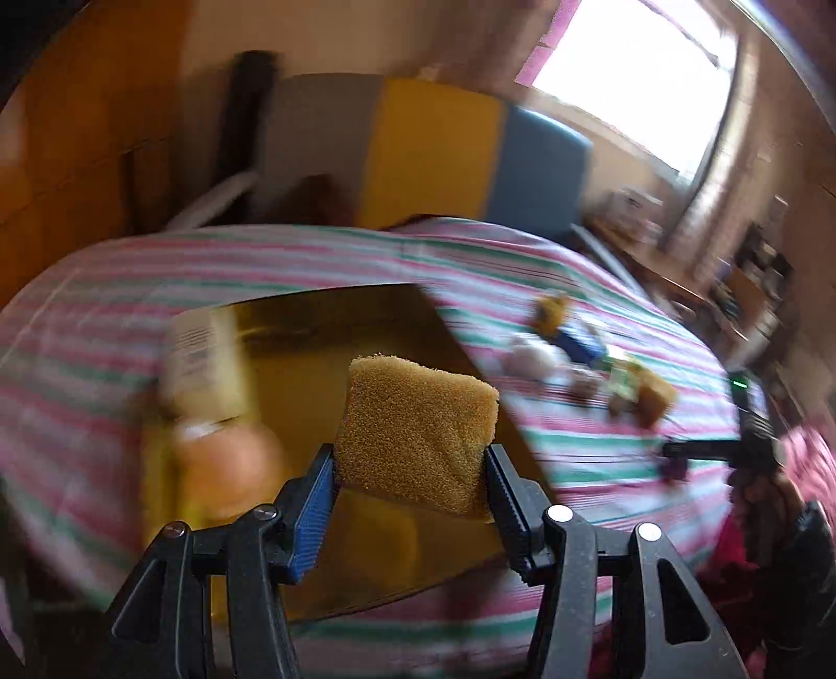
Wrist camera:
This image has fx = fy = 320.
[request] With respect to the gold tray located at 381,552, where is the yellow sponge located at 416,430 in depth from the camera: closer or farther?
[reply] closer
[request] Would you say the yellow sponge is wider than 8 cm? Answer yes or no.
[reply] no
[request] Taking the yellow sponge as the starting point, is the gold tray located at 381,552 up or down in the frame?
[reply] down
